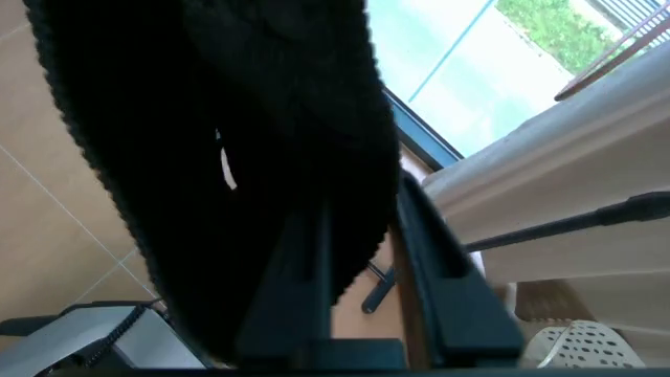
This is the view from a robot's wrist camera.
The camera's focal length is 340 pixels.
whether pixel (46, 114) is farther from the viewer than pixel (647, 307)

yes

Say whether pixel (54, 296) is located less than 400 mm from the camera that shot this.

no

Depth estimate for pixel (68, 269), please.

about 945 mm

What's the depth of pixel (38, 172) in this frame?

about 995 mm

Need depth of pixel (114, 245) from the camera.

about 995 mm

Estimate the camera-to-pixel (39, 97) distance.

about 1053 mm

